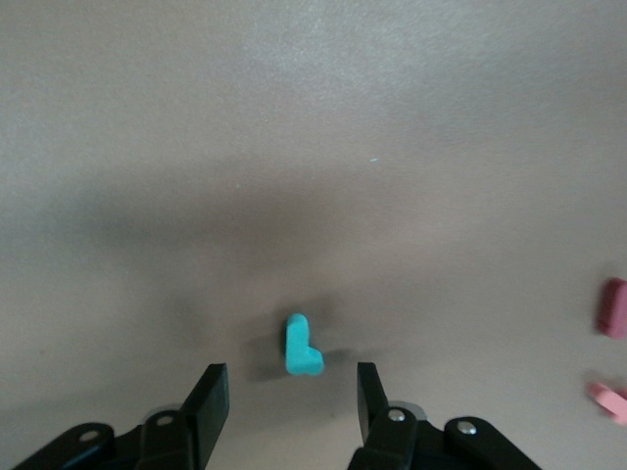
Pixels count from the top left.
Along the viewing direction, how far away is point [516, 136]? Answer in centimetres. 15.1 centimetres.
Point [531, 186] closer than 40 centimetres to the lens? Yes.
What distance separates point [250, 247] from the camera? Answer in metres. 0.153 metres.
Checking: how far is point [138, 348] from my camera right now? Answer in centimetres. 16.0 centimetres.
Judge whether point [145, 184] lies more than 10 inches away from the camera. No.
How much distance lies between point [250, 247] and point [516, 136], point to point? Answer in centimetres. 11.5 centimetres.
